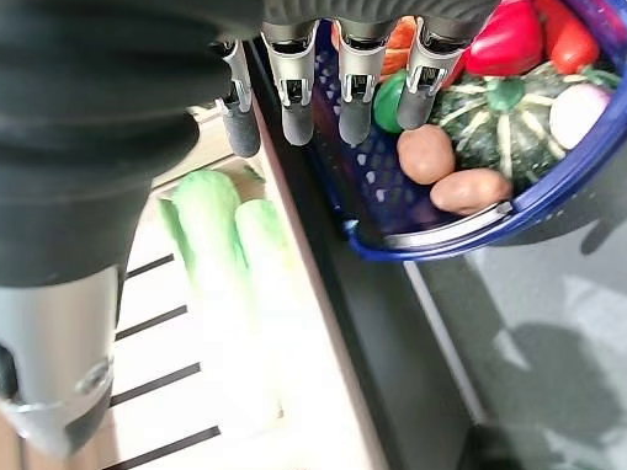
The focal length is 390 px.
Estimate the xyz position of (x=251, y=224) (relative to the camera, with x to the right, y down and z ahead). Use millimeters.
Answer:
(-74, -13, 470)

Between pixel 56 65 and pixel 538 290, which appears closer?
pixel 56 65

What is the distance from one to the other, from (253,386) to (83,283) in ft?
1.50

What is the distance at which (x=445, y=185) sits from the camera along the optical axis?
48.5 cm

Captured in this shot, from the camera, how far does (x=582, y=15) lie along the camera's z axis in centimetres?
38.7

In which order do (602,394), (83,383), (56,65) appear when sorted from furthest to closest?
(602,394)
(83,383)
(56,65)

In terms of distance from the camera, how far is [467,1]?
0.09 meters

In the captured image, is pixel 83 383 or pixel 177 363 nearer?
pixel 83 383

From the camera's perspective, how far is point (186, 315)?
21.04 inches

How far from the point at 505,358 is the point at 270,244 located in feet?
1.74

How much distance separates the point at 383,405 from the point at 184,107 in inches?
15.38

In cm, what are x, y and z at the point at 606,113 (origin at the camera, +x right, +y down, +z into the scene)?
(22.6, -9.4, 29.5)

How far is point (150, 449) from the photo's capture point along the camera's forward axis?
499mm

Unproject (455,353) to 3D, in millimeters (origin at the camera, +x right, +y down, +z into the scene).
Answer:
(284, 238, 778)

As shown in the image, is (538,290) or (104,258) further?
(538,290)

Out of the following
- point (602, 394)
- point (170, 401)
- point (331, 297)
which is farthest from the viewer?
point (602, 394)

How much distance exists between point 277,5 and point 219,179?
43.5cm

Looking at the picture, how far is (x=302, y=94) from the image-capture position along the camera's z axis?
158 millimetres

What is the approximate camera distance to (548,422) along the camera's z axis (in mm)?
670

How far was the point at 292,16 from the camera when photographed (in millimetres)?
88

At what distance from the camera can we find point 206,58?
6.3 centimetres

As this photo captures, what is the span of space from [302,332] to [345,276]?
8.2 cm
